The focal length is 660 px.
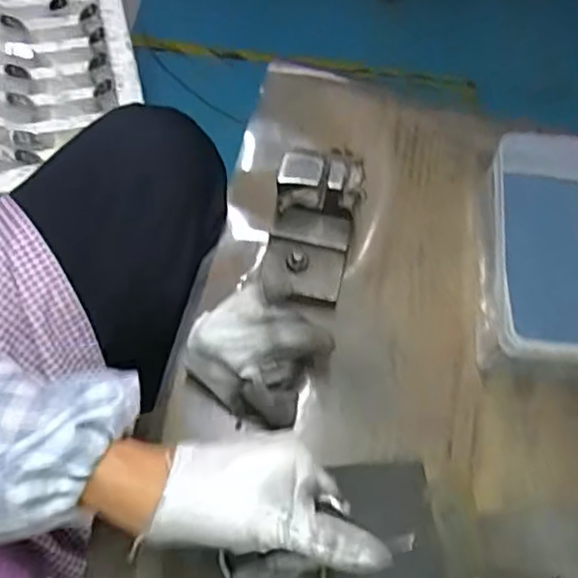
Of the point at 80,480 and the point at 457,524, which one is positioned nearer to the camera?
the point at 80,480

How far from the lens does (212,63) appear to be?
1.63 metres

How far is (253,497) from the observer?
0.34m

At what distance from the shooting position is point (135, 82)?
0.66 m

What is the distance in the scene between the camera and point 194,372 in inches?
18.56

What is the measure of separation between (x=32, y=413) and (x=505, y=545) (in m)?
0.32

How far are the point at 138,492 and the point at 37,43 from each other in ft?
1.77

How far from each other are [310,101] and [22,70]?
0.31 m

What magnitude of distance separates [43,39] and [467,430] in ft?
1.89

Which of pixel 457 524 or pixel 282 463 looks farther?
pixel 457 524

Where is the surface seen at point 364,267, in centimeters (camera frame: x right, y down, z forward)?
(6.3, -1.8, 54.4)

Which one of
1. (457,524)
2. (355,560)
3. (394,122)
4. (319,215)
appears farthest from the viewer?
(394,122)

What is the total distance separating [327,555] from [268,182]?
1.014 ft

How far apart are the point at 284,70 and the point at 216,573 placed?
44.4 cm

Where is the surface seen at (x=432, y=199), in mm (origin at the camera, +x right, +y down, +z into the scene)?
(128, -80, 583)

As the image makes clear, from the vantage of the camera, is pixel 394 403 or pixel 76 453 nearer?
pixel 76 453

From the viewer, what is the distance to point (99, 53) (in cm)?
68.4

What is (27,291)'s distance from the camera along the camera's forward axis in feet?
1.51

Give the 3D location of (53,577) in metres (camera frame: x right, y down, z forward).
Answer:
(-0.160, 0.195, 0.477)

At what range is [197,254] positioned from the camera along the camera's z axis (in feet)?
1.66

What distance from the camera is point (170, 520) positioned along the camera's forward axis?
33.9 centimetres

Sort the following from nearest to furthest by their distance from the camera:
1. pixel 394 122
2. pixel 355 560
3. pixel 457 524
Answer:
1. pixel 355 560
2. pixel 457 524
3. pixel 394 122

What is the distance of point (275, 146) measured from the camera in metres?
0.58
